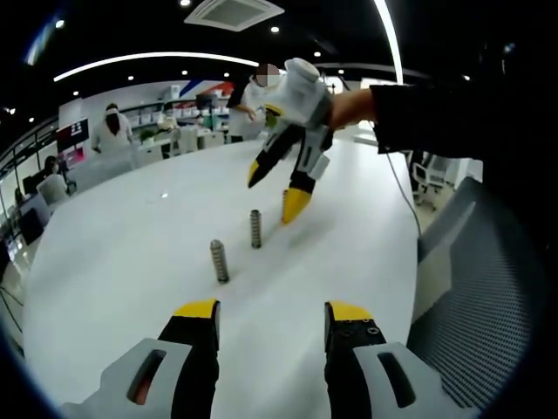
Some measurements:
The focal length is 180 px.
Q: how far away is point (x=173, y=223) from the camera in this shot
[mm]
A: Point (x=173, y=223) sits about 325 mm away.
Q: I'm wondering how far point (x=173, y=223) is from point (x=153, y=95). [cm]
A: Straight line: 492.3 cm.
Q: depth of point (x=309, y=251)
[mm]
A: It's about 262 mm away.
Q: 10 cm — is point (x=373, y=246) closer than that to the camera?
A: no
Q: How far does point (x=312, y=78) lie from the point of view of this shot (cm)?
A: Its depth is about 16.0 cm.
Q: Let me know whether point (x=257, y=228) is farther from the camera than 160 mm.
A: yes
